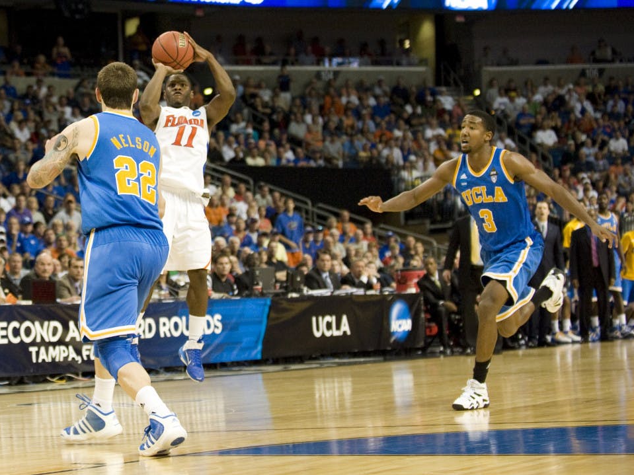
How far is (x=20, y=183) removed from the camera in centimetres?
1588

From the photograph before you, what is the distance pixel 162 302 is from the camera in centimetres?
1121

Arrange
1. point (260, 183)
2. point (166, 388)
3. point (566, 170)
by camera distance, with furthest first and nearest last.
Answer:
point (566, 170), point (260, 183), point (166, 388)

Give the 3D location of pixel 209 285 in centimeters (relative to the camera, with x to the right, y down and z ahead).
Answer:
(-133, 59, 1250)

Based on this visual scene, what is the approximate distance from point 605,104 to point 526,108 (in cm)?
257

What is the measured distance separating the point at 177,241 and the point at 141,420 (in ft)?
4.76

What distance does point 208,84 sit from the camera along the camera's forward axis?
24.4 metres

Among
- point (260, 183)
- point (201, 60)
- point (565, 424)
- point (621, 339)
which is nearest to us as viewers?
point (565, 424)

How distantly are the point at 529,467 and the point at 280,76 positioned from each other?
2168cm

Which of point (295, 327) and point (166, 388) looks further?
point (295, 327)

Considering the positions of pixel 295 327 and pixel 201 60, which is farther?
pixel 295 327

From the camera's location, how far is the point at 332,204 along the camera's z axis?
21.5 metres

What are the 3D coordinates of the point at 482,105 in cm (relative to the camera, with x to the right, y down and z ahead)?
(451, -360, 2752)

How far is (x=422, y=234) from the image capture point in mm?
22666

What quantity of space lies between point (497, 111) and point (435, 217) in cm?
578

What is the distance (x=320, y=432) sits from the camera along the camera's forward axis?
5.71m

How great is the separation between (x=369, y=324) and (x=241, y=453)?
8342 mm

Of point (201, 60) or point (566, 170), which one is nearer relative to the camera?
point (201, 60)

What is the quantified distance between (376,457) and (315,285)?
924 centimetres

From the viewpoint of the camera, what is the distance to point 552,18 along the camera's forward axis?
3167cm

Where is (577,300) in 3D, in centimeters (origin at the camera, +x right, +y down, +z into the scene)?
(426, 103, 1649)

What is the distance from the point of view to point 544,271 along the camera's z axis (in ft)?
44.5

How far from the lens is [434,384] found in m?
8.85
